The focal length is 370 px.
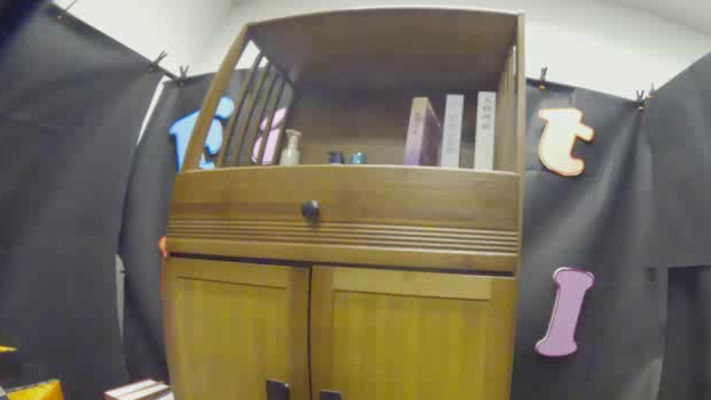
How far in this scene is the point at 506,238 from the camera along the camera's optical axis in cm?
44.1

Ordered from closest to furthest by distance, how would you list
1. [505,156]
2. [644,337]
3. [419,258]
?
1. [419,258]
2. [505,156]
3. [644,337]

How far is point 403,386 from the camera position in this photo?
1.387 ft

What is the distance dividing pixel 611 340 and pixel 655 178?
616mm

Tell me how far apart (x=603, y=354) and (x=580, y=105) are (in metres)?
0.937

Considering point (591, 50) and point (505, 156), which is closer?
point (505, 156)

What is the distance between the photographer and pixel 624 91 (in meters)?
1.027

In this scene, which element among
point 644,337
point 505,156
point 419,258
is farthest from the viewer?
point 644,337

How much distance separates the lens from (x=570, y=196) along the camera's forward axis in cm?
93.4

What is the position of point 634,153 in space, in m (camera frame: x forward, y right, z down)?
(0.947, 0.891, -0.230)

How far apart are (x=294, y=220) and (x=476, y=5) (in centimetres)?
132.7

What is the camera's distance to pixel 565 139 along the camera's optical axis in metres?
0.985

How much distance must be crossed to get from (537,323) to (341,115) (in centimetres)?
83.8

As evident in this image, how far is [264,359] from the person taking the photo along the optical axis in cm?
48.4

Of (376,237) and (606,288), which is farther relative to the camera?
(606,288)

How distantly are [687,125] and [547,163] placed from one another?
0.476 m

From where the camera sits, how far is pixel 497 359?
399 millimetres

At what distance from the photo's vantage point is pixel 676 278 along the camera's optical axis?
0.720 metres

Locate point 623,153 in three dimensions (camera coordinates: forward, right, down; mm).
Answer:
(953, 848, -223)

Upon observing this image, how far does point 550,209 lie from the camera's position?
930mm

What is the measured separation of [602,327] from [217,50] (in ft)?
5.846

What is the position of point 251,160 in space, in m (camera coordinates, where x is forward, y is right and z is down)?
(0.803, -0.241, -0.108)

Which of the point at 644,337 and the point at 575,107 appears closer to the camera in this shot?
the point at 644,337
